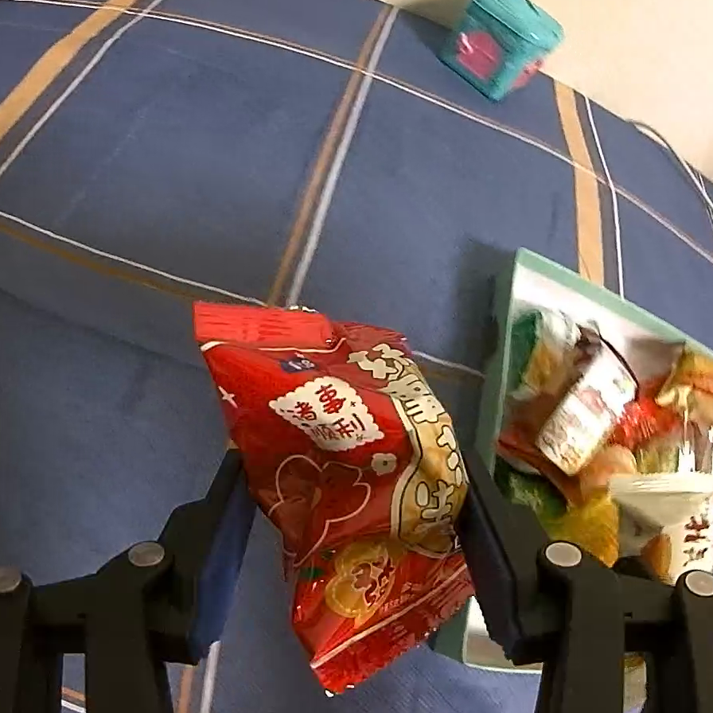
Q: Now find how far the red snack bag at (344, 438) is from the teal box at (503, 37).
A) 184.9cm
B) 84.6cm
C) 38.7cm
D) 404.0cm
A: C
Q: Does the red snack bag at (344, 438) fit in 2cm of space side to side?
A) No
B) Yes
A: A
Q: Could you estimate how far the teal box at (503, 37) is from the camera?
A) 21.6cm
B) 33.8cm
A: B
